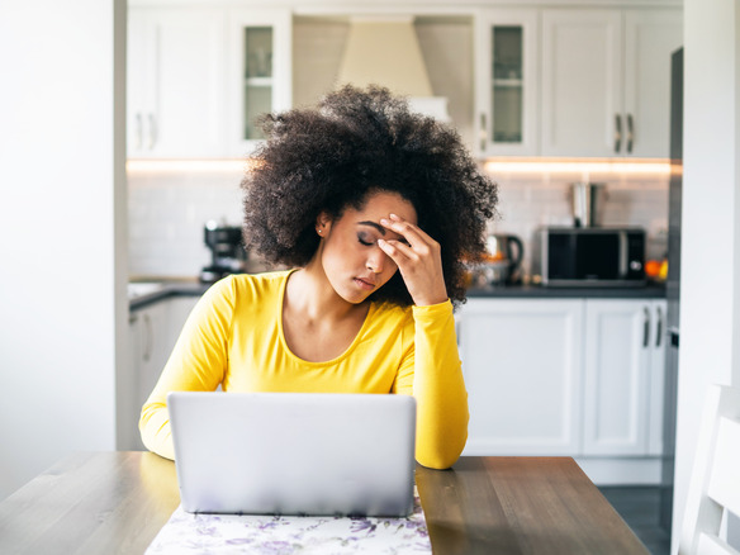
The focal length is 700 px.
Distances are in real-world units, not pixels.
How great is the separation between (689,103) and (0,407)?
2.10 metres

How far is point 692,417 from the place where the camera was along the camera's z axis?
198cm

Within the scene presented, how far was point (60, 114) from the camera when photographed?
6.12 feet

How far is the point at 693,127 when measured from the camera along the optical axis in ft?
6.42

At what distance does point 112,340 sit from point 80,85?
0.70m

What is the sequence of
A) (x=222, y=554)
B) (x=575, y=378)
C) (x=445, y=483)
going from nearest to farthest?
(x=222, y=554) → (x=445, y=483) → (x=575, y=378)

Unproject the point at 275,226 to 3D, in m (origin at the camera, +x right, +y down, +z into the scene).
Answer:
(-0.19, -0.10, 1.40)

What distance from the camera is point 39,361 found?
6.28 feet

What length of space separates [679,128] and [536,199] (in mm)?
1388

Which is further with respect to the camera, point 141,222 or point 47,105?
point 141,222

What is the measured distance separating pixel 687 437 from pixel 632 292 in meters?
1.33

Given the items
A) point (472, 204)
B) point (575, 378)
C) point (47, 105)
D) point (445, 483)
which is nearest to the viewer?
point (445, 483)

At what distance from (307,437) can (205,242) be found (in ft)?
9.32

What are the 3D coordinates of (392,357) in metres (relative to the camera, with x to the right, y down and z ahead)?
(0.04, 0.16, 1.39)

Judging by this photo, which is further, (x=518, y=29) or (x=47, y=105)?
(x=518, y=29)

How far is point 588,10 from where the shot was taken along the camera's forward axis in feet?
11.4

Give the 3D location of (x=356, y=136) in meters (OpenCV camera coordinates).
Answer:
(-0.03, -0.27, 1.32)

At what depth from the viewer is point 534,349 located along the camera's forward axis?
3244mm

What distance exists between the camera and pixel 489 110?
137 inches

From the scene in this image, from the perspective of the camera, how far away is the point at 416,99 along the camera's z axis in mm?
3426

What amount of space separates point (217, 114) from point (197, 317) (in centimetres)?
231

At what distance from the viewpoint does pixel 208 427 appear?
2.70 ft
